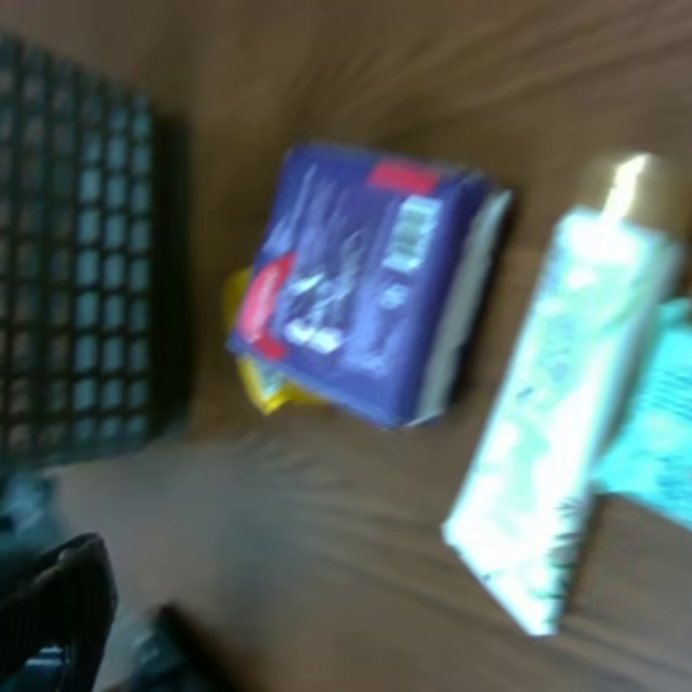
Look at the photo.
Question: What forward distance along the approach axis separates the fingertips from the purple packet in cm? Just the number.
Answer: 22.1

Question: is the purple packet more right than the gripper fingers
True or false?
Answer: false

